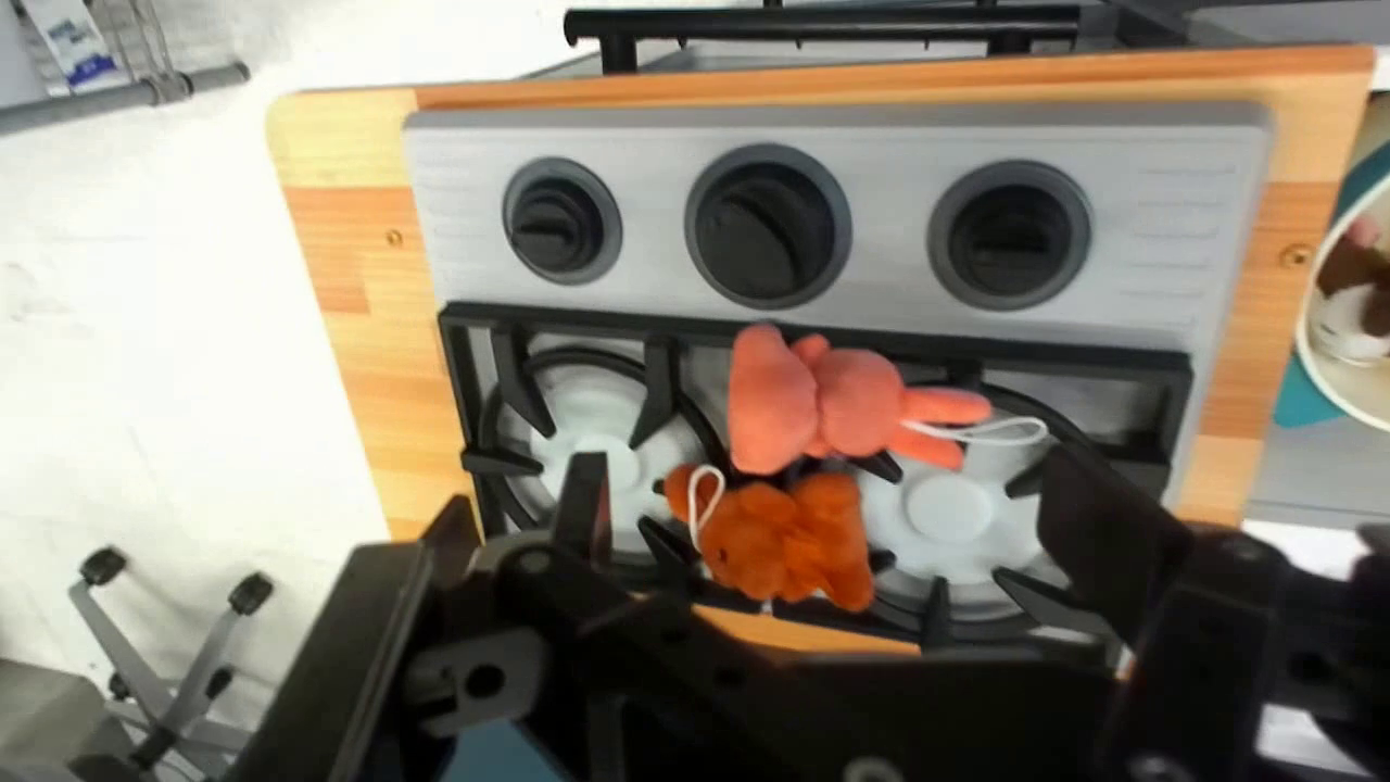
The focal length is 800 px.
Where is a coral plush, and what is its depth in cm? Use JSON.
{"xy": [853, 402], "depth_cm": 25.7}
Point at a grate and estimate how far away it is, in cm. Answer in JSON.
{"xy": [658, 396], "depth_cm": 30.5}
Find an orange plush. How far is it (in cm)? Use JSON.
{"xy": [782, 543], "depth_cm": 28.3}
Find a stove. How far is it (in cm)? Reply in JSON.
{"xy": [891, 228], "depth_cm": 26.6}
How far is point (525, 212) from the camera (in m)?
0.29
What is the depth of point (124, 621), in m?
1.68
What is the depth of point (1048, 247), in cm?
24.7
